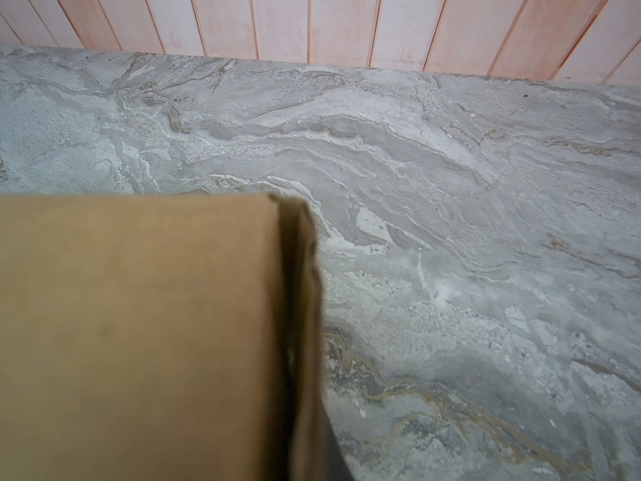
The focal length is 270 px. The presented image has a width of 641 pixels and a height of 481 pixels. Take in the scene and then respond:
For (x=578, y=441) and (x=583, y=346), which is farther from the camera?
(x=583, y=346)

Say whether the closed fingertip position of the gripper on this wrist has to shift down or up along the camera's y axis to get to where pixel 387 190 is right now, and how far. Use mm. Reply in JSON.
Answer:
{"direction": "up", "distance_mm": 90}

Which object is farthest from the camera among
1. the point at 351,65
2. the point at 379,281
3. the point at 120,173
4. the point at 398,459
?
the point at 351,65

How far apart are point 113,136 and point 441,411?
371mm

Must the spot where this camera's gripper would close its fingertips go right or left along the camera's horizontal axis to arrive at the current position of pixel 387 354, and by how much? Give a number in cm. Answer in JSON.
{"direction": "right", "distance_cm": 5.3}

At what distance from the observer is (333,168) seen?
0.256 m

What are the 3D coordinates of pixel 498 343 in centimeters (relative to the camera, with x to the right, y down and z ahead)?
(11.1, 6.1, 18.7)

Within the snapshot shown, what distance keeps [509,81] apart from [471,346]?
29.3 cm

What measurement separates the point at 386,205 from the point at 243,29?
282 mm

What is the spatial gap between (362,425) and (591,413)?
5.00 inches

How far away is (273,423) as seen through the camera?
0.070 m

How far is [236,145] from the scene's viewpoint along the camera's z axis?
26.7 centimetres

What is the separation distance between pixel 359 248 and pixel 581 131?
252 millimetres

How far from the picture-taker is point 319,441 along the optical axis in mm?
92

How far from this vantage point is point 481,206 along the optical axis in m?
0.239

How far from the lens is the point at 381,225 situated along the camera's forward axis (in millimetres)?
226

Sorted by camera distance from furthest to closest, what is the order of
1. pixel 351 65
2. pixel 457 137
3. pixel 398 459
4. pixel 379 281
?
pixel 351 65
pixel 457 137
pixel 379 281
pixel 398 459

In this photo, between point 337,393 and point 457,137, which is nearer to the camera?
point 337,393

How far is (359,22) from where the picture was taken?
307 millimetres

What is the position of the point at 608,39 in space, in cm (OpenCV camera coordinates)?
(28.2, -18.6, 29.9)

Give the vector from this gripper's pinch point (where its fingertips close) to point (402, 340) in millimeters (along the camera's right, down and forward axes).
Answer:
(64, 12, 89)

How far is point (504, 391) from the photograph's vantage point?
17.4 centimetres

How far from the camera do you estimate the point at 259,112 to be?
293 mm

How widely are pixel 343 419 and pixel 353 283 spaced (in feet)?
0.261

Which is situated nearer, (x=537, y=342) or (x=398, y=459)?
(x=398, y=459)

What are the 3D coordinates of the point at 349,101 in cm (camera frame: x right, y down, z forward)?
(3.1, -14.6, 30.4)

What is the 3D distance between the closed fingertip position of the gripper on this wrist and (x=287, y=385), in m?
0.004
